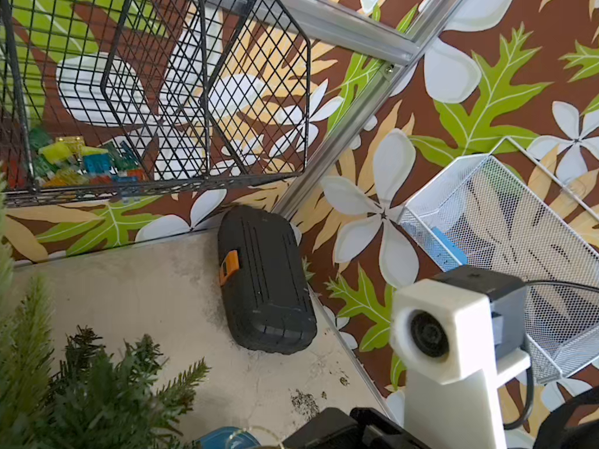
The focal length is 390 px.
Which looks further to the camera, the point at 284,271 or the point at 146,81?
the point at 284,271

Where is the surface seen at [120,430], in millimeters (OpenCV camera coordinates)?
(-60, 64, 118)

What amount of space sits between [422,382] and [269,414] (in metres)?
0.437

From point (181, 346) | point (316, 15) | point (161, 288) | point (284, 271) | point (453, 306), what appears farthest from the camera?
point (284, 271)

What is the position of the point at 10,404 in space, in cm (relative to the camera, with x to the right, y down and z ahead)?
(-8.5, 4.9, 10.1)

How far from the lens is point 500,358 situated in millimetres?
162

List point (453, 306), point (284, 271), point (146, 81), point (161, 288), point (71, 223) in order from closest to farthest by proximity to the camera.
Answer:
1. point (453, 306)
2. point (146, 81)
3. point (71, 223)
4. point (161, 288)
5. point (284, 271)

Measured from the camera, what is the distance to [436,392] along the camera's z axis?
0.550 feet

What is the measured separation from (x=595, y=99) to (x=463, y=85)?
162mm

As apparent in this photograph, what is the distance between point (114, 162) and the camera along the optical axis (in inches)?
11.64

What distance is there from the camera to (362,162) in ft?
2.480

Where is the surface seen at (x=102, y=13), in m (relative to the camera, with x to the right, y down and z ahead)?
(-0.166, -0.163, 0.328)

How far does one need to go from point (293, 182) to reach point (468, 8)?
14.93 inches

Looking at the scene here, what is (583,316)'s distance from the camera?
22.11 inches

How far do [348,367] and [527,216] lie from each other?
1.195 ft

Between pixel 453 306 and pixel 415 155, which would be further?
pixel 415 155

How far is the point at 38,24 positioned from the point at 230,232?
408 mm

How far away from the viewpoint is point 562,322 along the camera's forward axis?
0.578m

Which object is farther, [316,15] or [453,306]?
[316,15]

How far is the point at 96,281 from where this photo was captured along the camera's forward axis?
51.9 cm

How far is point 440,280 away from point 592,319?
1.698ft

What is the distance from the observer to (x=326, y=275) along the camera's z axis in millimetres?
838

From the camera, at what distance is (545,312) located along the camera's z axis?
23.20 inches
